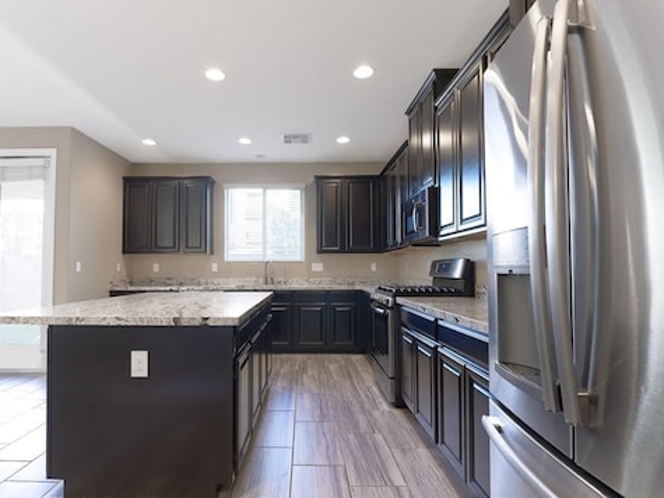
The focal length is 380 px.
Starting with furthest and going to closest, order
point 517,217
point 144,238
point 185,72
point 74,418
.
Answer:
point 144,238, point 185,72, point 74,418, point 517,217

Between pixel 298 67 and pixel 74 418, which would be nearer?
pixel 74 418

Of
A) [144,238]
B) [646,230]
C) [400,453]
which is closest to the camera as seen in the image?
[646,230]

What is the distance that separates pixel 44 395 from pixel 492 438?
3803mm

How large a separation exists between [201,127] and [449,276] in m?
3.02

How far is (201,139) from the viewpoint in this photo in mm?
4523

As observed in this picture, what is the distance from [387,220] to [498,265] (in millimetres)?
4031

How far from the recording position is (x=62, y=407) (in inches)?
68.1

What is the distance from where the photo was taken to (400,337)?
10.1ft

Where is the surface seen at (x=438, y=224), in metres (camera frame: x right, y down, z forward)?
(0.83, -0.19, 3.13)

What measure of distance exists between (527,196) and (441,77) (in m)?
2.58

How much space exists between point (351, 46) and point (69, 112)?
2.95 metres

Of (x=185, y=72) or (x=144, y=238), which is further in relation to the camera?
(x=144, y=238)

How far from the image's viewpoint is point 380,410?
10.0ft

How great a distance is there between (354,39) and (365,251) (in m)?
3.19

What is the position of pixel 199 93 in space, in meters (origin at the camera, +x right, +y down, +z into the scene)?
(-1.19, -1.38, 3.32)

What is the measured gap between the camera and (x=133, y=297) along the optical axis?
2.91 meters

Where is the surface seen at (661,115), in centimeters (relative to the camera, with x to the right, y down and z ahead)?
(47, -19, 59)

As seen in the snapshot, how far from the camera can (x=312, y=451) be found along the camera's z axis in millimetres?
2316

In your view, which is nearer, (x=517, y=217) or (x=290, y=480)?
(x=517, y=217)

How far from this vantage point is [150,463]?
1.75 metres

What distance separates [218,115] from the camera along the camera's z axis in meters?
3.81

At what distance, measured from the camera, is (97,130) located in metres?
4.17
